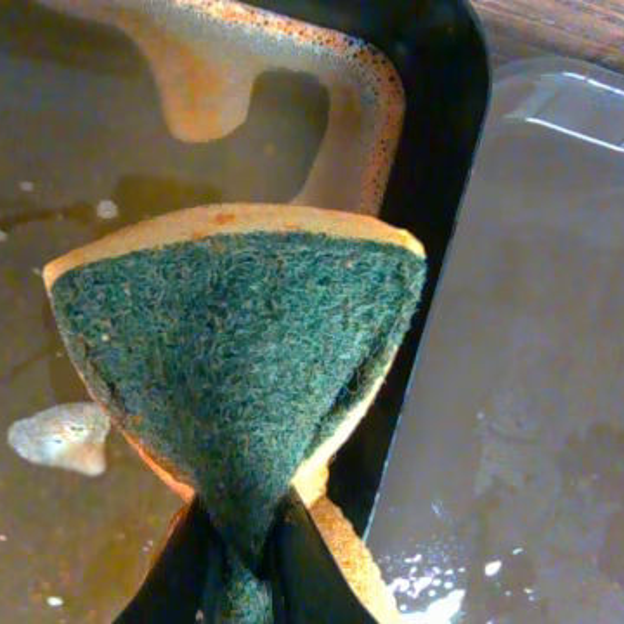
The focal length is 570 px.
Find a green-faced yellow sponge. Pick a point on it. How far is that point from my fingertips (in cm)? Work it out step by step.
Where the fingertips would meet: at (245, 512), depth ≈ 9.5 cm
Green-faced yellow sponge: at (241, 364), depth ≈ 8.1 cm
Forward = object depth - fingertip depth = 8.1 - 9.5 = -1.4 cm
Right of the fingertips ≈ 0.0 cm
Down from the fingertips ≈ -2.6 cm
Distance = √(forward² + right² + down²) = √((-1.4)² + 0.0² + (-2.6)²) = 3.0 cm
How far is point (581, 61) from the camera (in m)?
0.179
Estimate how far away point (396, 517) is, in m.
0.192
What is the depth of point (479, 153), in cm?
17.7
